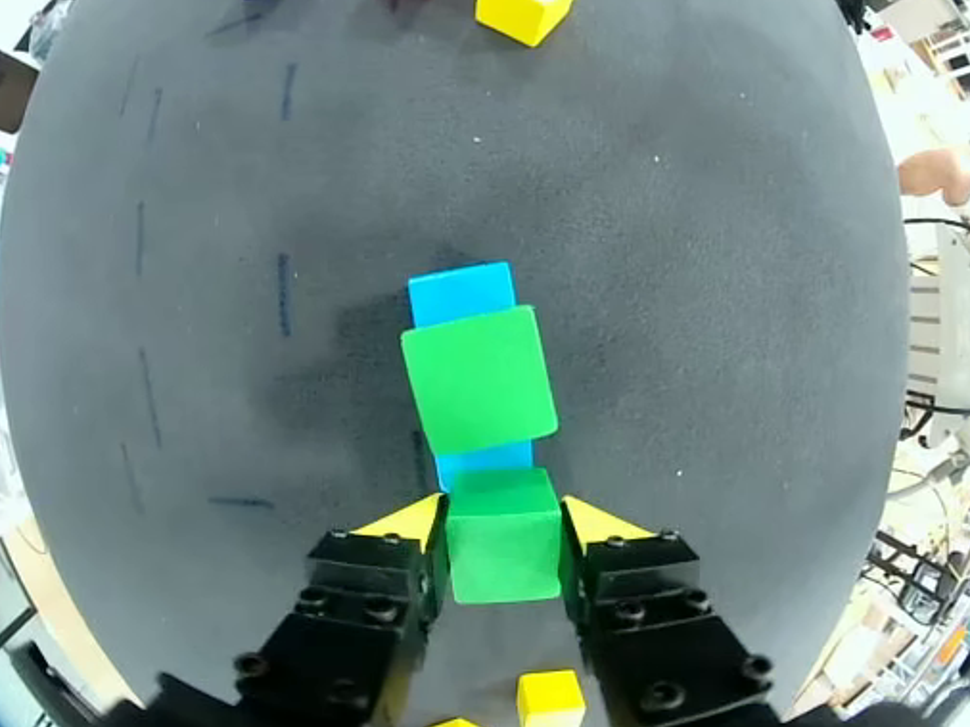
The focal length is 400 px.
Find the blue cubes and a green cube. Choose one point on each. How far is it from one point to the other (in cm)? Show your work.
Blue cubes: at (462, 294), depth ≈ 11.6 cm
Green cube: at (505, 551), depth ≈ 9.8 cm
Gap across the image ≈ 7.1 cm
Depth gap = 11.6 − 9.8 = 1.8 cm
Distance = √(gap across the image² + depth gap²) = √(7.1² + 1.8²) = 7.3 cm
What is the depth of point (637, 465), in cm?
15.9
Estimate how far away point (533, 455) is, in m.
0.15
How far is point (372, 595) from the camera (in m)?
0.07
